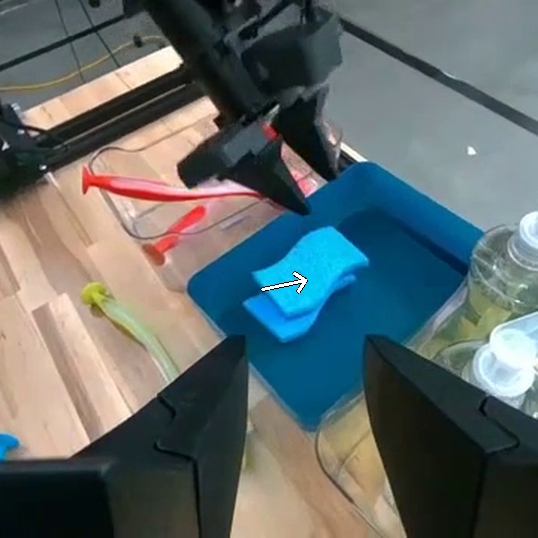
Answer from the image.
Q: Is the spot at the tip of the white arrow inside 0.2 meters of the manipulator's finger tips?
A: no
